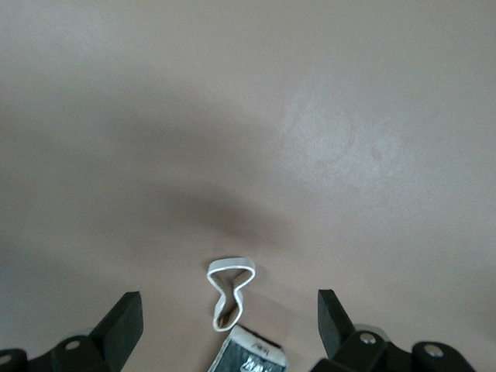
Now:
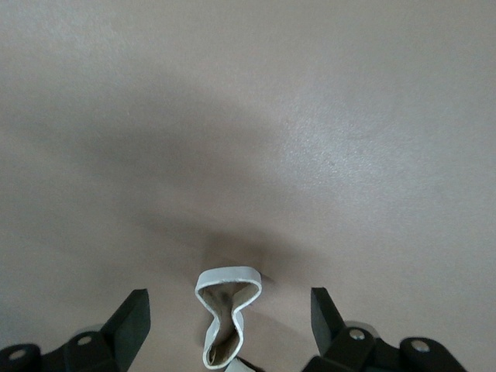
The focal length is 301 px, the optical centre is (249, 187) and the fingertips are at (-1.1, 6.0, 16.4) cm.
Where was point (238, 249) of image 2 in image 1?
[237, 238]
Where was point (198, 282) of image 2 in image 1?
[208, 269]
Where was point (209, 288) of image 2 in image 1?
[217, 273]
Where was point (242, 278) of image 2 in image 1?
[240, 266]
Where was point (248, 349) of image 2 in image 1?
[245, 317]
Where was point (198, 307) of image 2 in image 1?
[209, 286]
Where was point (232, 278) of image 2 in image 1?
[233, 266]
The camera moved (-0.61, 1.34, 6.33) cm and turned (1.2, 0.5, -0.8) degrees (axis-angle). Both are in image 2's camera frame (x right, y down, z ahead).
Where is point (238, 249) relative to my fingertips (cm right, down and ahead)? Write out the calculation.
Same point in image 1: (237, 238)
Lens distortion: small
Without the rotation = (237, 238) rotated by (-1.2, -0.5, 0.8) degrees = (234, 244)
Disparity in y = 244 − 249 = -5 px, too small to triangulate
Depth ≈ 17.6 cm
Right of the camera = (x − centre x) × depth ÷ focal length = (238 − 249) × 17.6 ÷ 301 = -0.6 cm
Down from the camera = (y − centre y) × depth ÷ focal length = (249 − 187) × 17.6 ÷ 301 = 3.6 cm
From the fingertips = (right, down, depth) − fingertips = (-0.6, 3.6, 17.6) − (-1.1, 6.0, 16.4) = (0.5, -2.4, 1.2) cm
Is that point where the fingertips would close? no
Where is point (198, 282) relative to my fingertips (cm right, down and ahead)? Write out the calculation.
Same point in image 1: (208, 269)
Lens distortion: small
Without the rotation = (208, 269) rotated by (-1.2, -0.5, 0.8) degrees = (204, 275)
Disparity in y = 275 − 282 = -7 px, too small to triangulate
Depth ≈ 17.2 cm
Right of the camera = (x − centre x) × depth ÷ focal length = (198 − 249) × 17.2 ÷ 301 = -2.9 cm
Down from the camera = (y − centre y) × depth ÷ focal length = (282 − 187) × 17.2 ÷ 301 = 5.4 cm
From the fingertips = (right, down, depth) − fingertips = (-2.9, 5.4, 17.2) − (-1.1, 6.0, 16.4) = (-1.8, -0.6, 0.8) cm
Is that point where the fingertips would close? maybe
